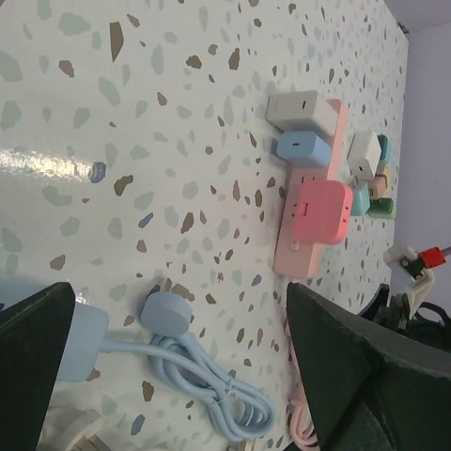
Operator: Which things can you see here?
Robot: There are dark gripper fingers, a speckled surface, a pink strip with white, blue and pink blocks on it, a coiled blue cord, a pink cord and some small colored objects.
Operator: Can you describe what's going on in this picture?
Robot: A gripper's dark fingers reach over a speckled tabletop holding a pink strip with blocky plugs on it, a coiled blue cord and some other small items.
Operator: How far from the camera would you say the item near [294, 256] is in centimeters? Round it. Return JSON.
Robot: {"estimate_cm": 41}
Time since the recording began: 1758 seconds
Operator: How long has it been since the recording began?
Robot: 1758 seconds
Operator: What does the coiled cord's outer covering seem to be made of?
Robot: It looks like smooth, flexible plastic or rubber.
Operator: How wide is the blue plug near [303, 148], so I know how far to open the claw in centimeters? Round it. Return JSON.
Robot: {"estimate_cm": 4}
